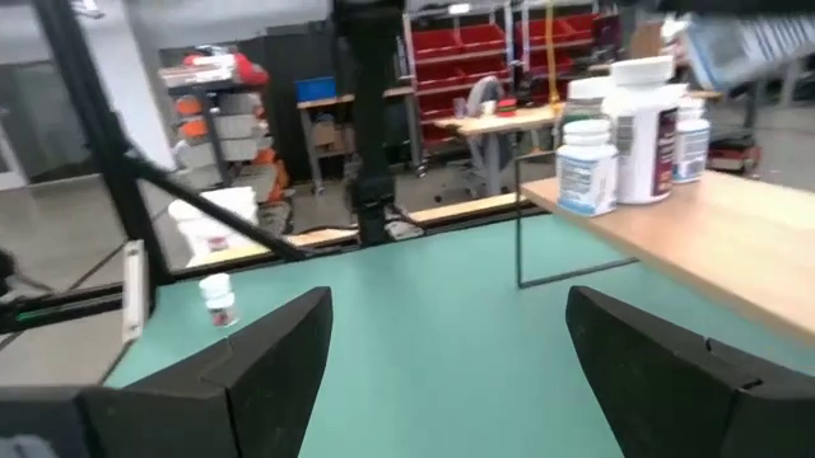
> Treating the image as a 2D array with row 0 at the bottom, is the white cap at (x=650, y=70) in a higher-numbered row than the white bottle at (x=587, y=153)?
yes
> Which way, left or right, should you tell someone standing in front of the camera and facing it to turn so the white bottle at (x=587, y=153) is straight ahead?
left
